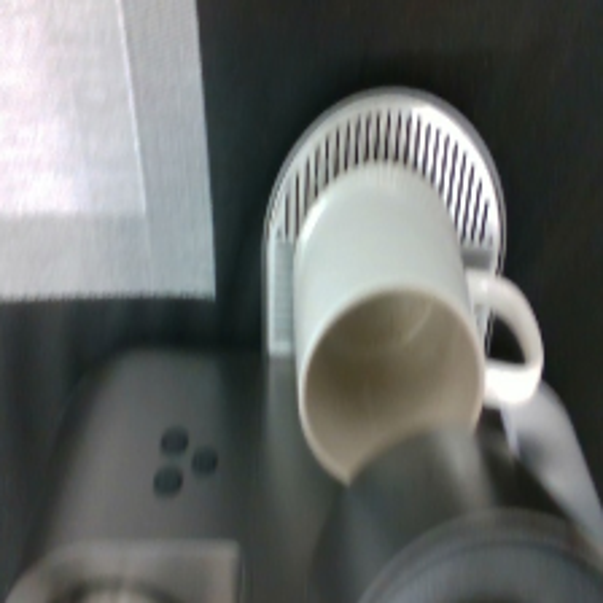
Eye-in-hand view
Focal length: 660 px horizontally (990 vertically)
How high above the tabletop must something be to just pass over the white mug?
11.0 centimeters
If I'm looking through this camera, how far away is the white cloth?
41.1 centimeters
